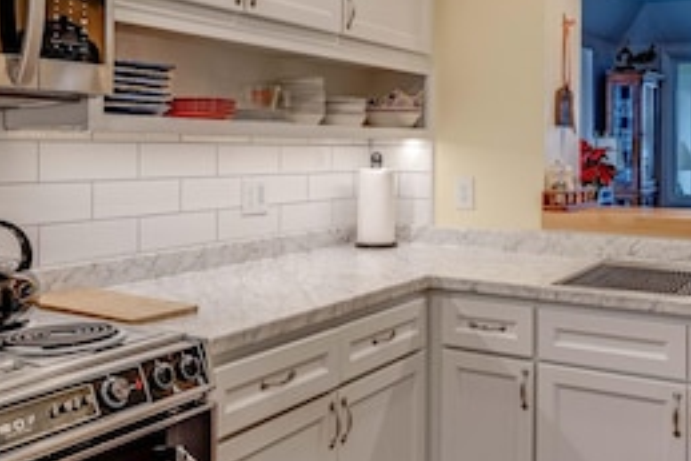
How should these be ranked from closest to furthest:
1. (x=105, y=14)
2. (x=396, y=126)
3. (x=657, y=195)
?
(x=105, y=14), (x=396, y=126), (x=657, y=195)

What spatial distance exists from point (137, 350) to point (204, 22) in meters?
0.90

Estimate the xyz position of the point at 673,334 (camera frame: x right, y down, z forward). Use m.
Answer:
(0.86, 0.27, 2.14)

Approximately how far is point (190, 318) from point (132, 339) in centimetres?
24

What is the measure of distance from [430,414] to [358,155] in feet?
3.71

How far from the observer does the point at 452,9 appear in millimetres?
3101

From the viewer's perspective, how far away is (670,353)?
215 centimetres

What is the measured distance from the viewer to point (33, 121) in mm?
1930

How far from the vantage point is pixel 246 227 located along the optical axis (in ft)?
9.13

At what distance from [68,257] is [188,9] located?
708 millimetres

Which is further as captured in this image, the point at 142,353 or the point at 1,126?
the point at 1,126

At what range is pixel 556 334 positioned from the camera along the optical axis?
7.64 ft

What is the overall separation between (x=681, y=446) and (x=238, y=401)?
116 centimetres

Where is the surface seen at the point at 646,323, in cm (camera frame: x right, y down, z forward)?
(80, 24, 218)

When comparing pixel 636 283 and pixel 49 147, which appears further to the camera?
pixel 636 283

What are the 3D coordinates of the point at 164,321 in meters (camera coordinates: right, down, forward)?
(-0.39, 0.19, 1.91)

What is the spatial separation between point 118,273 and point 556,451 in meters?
1.30

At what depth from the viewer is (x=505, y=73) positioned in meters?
3.00

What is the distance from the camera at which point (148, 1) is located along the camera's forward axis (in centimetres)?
200

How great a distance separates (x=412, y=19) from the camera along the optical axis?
298 centimetres

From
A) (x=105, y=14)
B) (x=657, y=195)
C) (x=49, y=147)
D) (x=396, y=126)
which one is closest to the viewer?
(x=105, y=14)

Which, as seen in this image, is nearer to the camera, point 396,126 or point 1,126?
point 1,126

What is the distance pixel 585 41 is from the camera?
570 centimetres
